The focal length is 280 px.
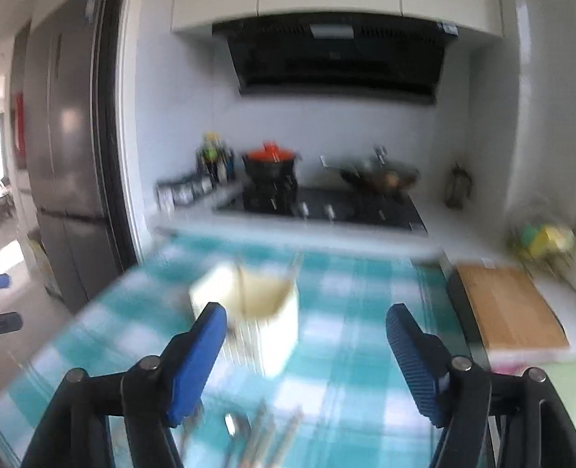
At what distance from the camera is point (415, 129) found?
114.0cm

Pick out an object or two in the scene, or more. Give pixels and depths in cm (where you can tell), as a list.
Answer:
- stove (323, 206)
- wok (379, 178): 90.6 cm
- wooden cutting board (509, 306): 45.3 cm
- red-lidded pot (271, 165): 104.0 cm

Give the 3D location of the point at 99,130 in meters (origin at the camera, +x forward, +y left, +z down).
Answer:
(0.802, 0.690, -0.367)

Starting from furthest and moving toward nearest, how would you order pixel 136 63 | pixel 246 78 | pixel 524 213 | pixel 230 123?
pixel 230 123, pixel 246 78, pixel 136 63, pixel 524 213

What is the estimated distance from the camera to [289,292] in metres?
0.476

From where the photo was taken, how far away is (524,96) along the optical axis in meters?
0.559

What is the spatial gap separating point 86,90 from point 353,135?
1.184m

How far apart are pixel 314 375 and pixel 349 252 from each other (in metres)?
0.443

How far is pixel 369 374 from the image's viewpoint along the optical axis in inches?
17.44

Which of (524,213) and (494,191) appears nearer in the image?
(524,213)

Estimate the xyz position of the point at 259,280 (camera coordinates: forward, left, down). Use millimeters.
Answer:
(528, 55, 88)

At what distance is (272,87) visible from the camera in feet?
3.727

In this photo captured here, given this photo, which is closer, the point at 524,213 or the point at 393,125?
the point at 524,213

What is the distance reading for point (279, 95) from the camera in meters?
1.238

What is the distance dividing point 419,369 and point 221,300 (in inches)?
18.87

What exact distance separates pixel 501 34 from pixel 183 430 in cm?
135.9

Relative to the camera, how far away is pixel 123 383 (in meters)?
0.066

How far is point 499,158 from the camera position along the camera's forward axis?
750mm
